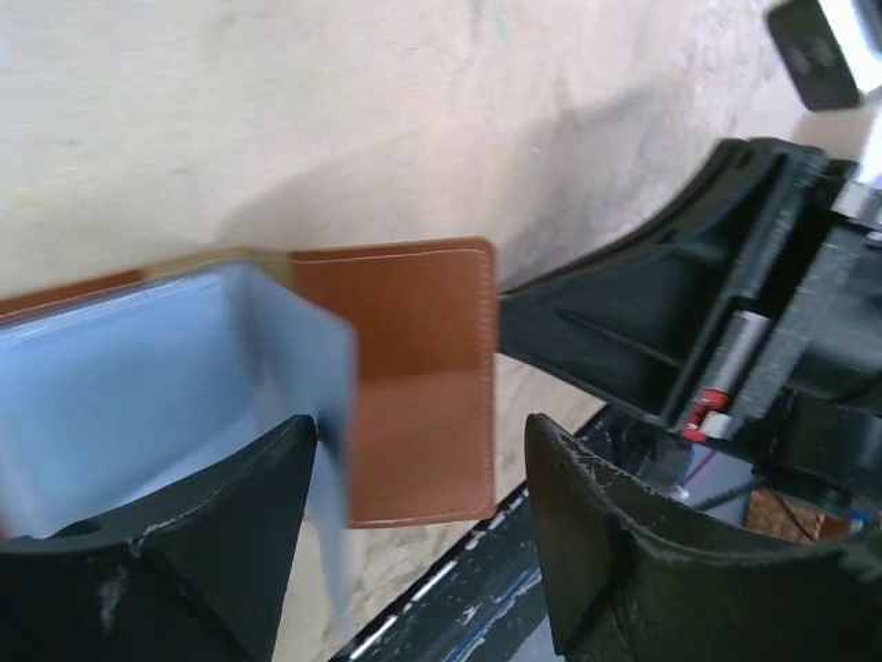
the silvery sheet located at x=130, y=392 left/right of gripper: left
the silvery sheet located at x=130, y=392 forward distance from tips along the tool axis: 0.006 metres
